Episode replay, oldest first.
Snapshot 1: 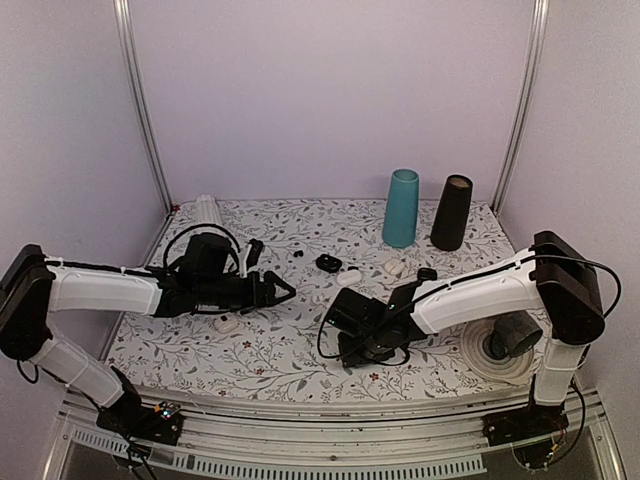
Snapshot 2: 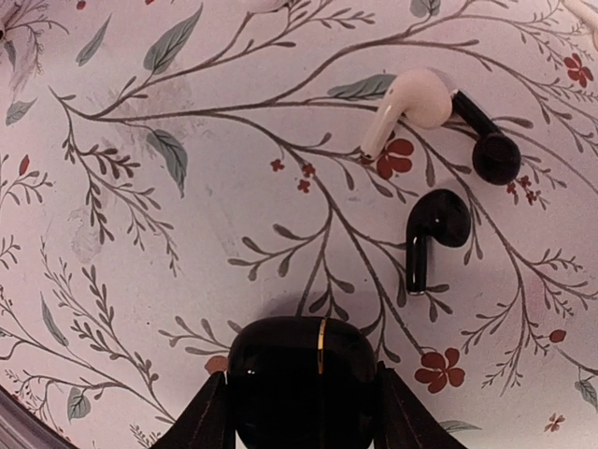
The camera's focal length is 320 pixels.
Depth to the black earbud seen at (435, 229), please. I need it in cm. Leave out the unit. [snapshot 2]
8.3
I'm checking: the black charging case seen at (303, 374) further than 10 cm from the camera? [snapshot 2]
no
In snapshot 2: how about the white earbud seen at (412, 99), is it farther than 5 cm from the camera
yes
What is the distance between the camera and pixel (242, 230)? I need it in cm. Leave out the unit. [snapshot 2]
10.0
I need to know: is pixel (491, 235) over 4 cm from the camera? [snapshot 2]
yes
